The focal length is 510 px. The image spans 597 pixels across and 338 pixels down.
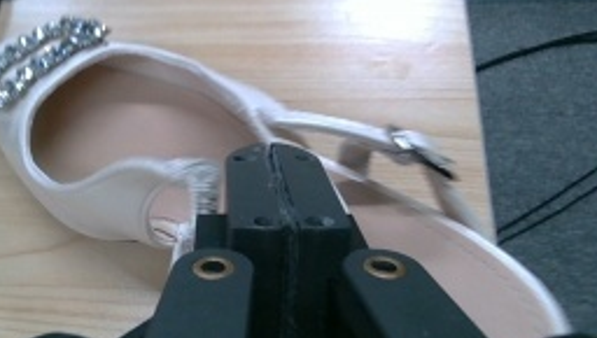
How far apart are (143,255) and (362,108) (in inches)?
4.19

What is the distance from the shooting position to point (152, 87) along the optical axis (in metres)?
0.20

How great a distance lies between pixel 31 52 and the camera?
0.607 feet

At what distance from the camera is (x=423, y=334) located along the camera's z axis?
0.06 m

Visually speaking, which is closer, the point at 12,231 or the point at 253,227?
the point at 253,227

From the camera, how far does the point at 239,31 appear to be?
24.3 centimetres

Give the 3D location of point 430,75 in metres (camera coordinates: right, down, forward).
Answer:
(0.054, -0.039, 0.223)

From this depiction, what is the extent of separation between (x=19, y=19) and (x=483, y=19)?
1.01m

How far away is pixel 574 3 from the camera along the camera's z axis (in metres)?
1.10

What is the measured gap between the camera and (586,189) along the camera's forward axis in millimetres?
889

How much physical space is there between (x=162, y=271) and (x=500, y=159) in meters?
0.84

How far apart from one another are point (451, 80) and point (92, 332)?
172mm

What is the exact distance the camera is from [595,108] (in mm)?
969

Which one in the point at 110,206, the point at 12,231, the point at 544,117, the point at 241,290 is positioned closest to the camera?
the point at 241,290

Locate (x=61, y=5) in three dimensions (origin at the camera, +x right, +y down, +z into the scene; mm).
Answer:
(-130, -90, 262)

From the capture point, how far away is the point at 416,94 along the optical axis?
218mm

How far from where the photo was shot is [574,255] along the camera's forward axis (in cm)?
83.3

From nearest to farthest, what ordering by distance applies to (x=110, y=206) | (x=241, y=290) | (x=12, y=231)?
(x=241, y=290) < (x=110, y=206) < (x=12, y=231)

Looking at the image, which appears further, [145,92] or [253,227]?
[145,92]

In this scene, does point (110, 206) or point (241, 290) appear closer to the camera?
point (241, 290)

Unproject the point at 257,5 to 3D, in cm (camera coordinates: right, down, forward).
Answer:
(-2.1, -8.2, 25.2)

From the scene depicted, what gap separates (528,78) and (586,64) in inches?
4.34

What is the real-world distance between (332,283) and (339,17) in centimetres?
18.6
